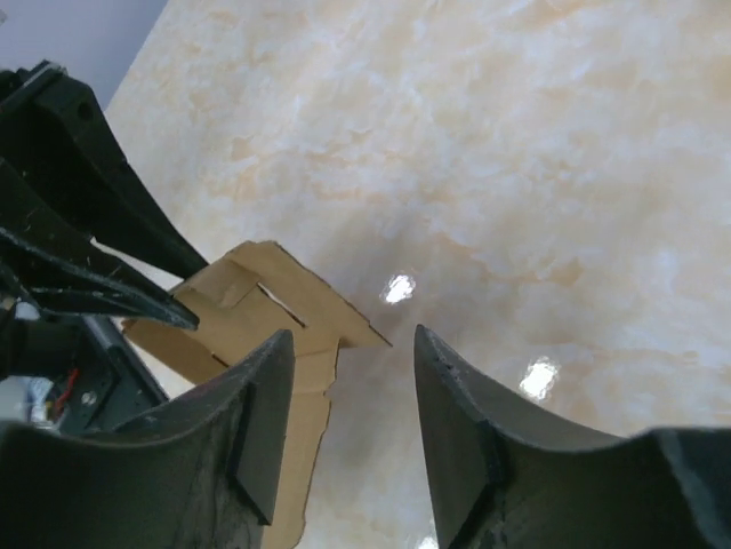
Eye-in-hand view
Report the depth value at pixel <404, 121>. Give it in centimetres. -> around 37.6 cm
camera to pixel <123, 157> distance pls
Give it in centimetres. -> around 21.4 cm
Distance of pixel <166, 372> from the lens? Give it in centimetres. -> around 44.2 cm
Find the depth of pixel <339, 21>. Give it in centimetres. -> around 44.8 cm
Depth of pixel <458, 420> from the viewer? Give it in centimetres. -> around 9.3 cm
